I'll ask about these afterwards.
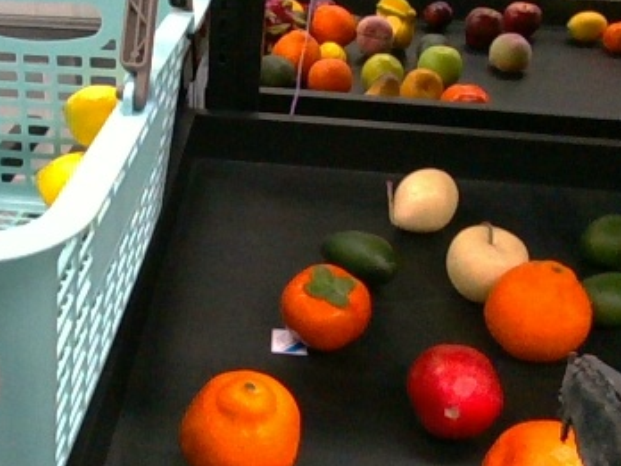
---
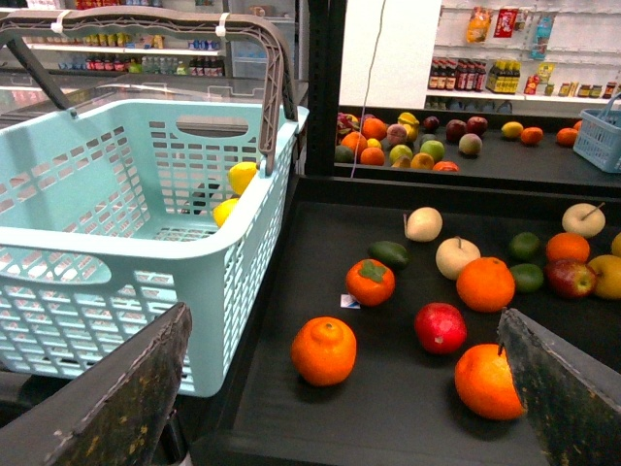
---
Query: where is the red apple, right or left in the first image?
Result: right
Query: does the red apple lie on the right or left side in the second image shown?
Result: right
